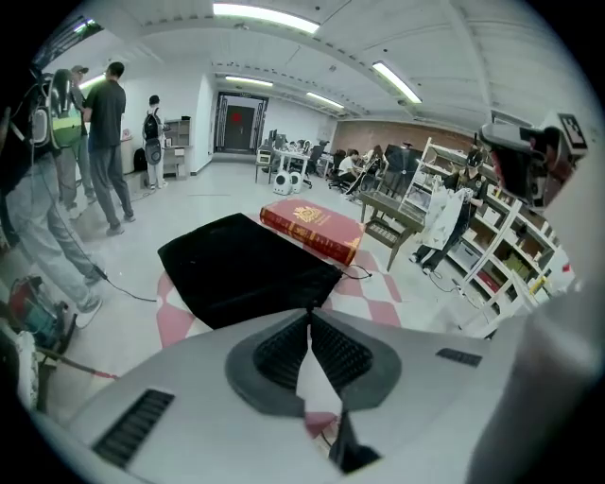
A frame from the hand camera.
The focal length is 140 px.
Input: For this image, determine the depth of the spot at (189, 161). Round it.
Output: roughly 2.4 m
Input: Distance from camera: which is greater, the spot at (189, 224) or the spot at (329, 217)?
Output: the spot at (189, 224)
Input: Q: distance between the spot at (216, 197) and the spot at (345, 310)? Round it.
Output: roughly 2.4 m
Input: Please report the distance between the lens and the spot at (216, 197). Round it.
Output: roughly 2.0 m
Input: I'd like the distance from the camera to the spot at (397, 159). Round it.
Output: roughly 2.1 m
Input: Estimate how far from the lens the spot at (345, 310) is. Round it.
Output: roughly 0.2 m
